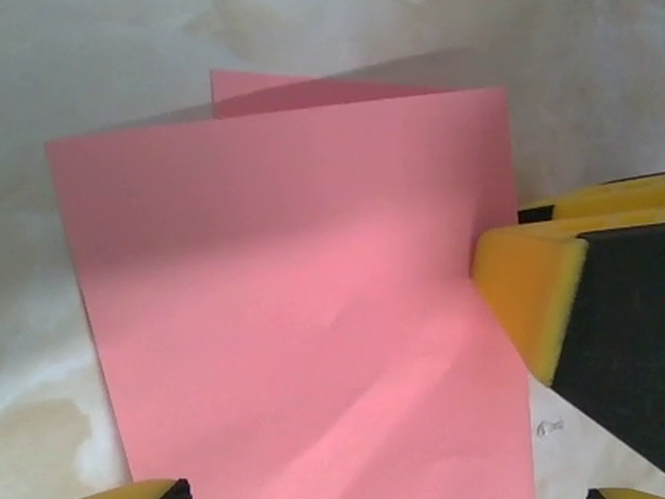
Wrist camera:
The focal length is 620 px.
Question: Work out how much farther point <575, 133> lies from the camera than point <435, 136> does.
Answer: 3.4 cm

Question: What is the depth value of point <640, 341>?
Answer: 12.5 cm

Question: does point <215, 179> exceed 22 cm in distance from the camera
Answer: Nope

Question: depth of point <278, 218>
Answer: 14.7 cm

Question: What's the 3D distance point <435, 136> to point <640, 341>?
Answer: 7.5 cm

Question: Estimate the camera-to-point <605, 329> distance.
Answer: 12.8 cm

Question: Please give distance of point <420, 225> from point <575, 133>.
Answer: 7.5 cm

